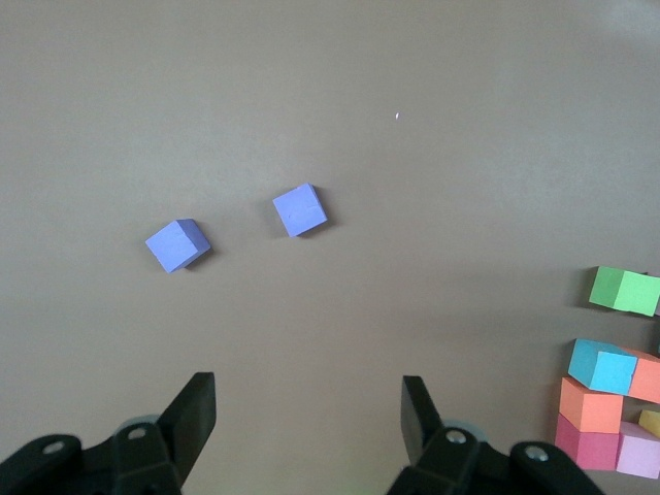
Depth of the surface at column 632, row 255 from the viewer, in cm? 63.7 centimetres or so.
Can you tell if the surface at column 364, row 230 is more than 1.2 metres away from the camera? no
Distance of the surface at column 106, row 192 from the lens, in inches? It's about 25.6 inches away.
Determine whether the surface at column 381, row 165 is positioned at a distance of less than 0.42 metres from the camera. no
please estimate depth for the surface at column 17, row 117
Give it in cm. Roughly 64.3 centimetres.
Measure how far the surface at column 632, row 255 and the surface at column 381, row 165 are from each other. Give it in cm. 43.0 centimetres or so.
